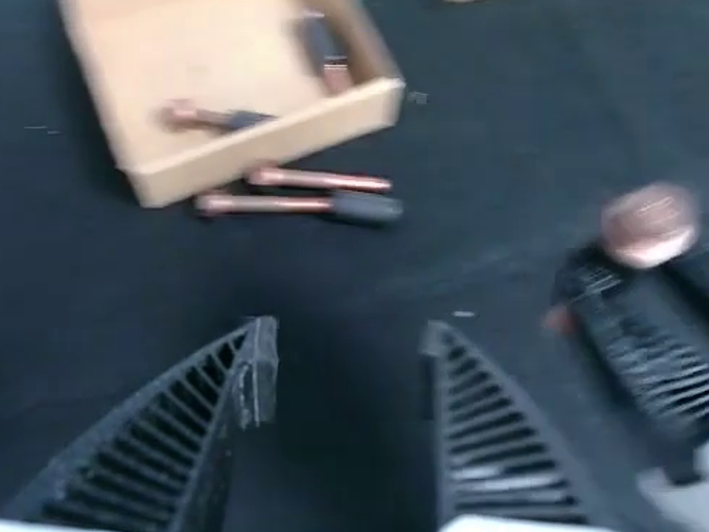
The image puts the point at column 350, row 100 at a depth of 34.6 centimetres.
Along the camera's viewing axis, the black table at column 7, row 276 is 33.8 centimetres out.
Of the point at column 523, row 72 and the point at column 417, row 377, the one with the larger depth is the point at column 523, row 72.
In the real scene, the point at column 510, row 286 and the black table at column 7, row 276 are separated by 26.8 centimetres, point to point.
